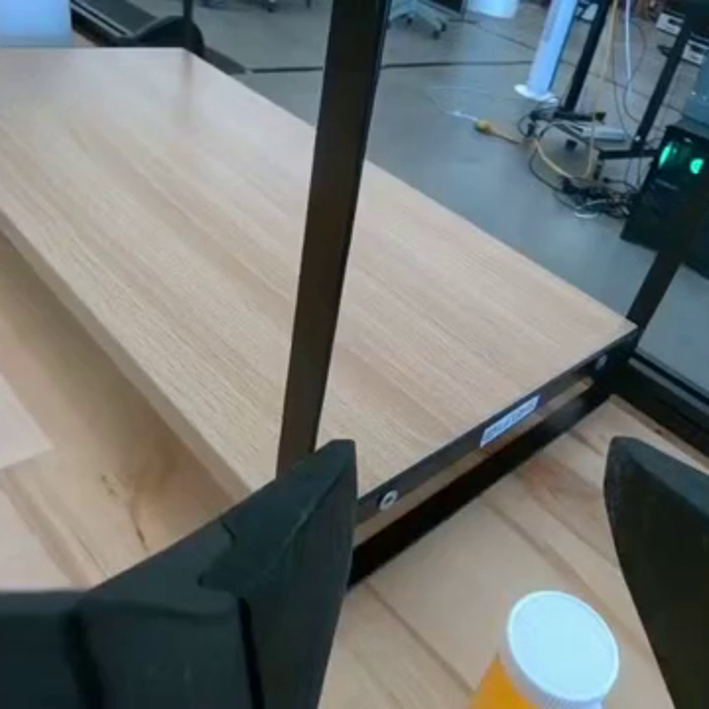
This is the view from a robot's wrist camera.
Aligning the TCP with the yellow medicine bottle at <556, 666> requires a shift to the right.
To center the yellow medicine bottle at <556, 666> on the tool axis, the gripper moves 0.019 m to the right and 0.060 m down.
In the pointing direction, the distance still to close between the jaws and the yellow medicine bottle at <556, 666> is 0.014 m.
